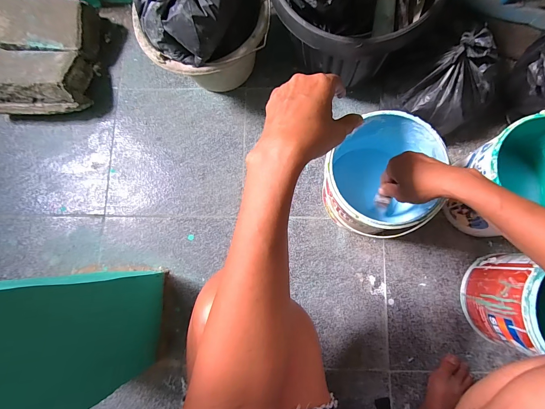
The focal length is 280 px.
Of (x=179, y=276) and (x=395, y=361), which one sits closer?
(x=395, y=361)

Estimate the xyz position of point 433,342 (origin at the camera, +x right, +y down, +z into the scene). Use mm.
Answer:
(320, 273, 529)

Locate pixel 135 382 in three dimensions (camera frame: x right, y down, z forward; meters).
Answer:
(-0.271, 0.357, 0.579)

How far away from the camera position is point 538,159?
497mm

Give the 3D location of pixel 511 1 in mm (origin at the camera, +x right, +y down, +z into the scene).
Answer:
(523, -441, 593)

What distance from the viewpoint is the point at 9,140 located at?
0.709 metres

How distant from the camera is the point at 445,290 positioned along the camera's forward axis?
1.789ft

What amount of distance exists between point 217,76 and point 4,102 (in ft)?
1.541

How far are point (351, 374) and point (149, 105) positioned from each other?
729 mm

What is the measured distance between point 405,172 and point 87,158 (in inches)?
26.64

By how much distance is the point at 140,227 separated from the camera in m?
0.648

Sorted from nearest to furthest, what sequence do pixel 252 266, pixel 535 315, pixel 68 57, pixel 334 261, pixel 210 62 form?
pixel 252 266, pixel 535 315, pixel 210 62, pixel 334 261, pixel 68 57

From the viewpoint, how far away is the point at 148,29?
50.6cm

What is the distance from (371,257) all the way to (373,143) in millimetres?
233

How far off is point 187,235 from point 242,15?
0.435 meters

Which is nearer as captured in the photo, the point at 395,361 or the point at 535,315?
the point at 535,315

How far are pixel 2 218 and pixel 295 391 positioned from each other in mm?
740

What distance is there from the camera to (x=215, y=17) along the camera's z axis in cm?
47.8

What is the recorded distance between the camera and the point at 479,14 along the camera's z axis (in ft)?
1.996

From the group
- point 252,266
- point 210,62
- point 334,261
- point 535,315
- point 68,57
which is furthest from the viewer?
point 68,57

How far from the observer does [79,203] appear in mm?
666

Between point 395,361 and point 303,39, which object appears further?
point 395,361

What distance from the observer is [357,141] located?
50.8 cm
